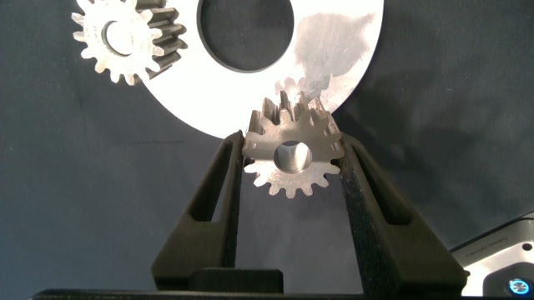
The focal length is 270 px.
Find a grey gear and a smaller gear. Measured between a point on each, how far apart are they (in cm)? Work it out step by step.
Grey gear: pixel (125, 37), depth: about 11.9 cm
Smaller gear: pixel (291, 158), depth: about 12.0 cm
Offset in the image plane: about 9.1 cm
Depth offset = 12.0 - 11.9 = 0.1 cm
Distance = sqrt(offset in the image plane^2 + depth offset^2) = sqrt(9.1^2 + 0.1^2) = 9.1 cm
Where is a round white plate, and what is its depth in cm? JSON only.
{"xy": [335, 50], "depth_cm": 14.5}
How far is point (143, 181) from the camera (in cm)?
20.4
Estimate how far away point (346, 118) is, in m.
0.168
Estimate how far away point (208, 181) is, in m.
0.090
